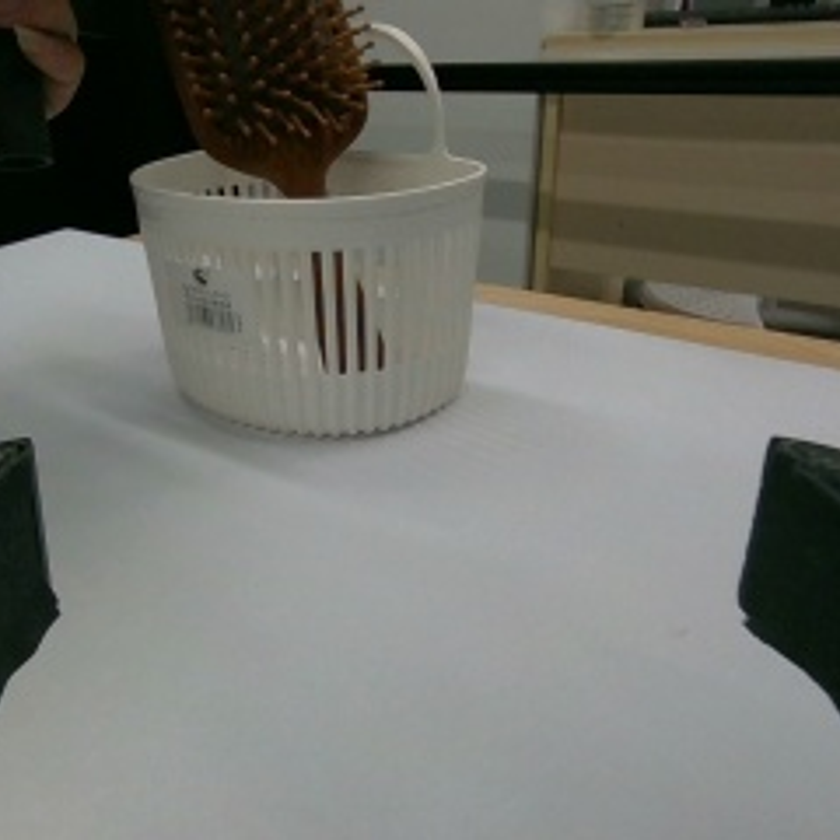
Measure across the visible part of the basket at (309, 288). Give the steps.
Physical size ~ 15.3 cm
Opposite edges: (167, 343), (485, 174)
Size in pixels = sqrt((485 - 167)**2 + (343 - 174)**2) = 360 px
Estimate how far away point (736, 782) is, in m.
0.17
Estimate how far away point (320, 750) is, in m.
0.19
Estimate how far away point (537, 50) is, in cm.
133.5
